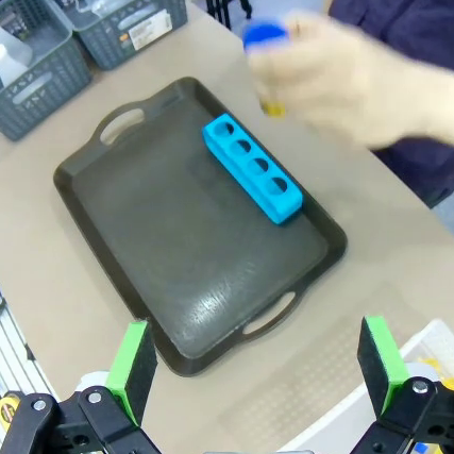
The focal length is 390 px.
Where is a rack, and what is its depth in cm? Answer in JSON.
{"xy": [251, 167], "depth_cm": 50.7}
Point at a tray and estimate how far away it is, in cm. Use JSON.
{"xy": [177, 244], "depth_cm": 53.7}
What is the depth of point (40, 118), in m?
0.632
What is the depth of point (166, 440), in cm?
44.9
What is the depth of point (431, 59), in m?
0.437
